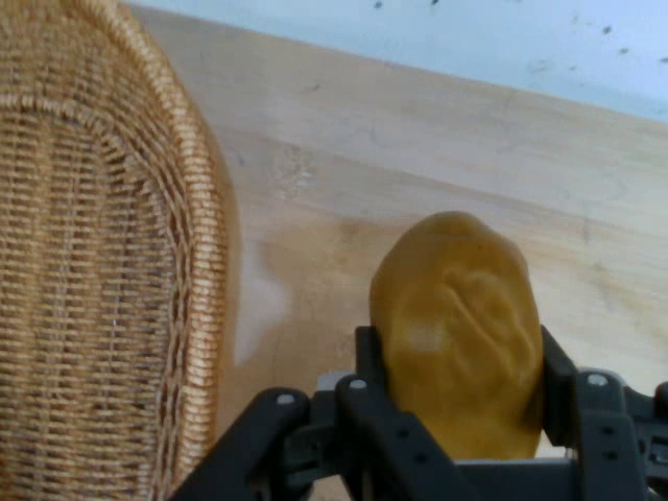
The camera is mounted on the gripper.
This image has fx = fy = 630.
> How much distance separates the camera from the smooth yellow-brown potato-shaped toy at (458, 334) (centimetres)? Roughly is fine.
The smooth yellow-brown potato-shaped toy at (458, 334) sits about 15 cm away.
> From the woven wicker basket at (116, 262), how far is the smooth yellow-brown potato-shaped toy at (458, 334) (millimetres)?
I get 184 mm.
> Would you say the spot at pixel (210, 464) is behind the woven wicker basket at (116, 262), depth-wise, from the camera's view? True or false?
False.
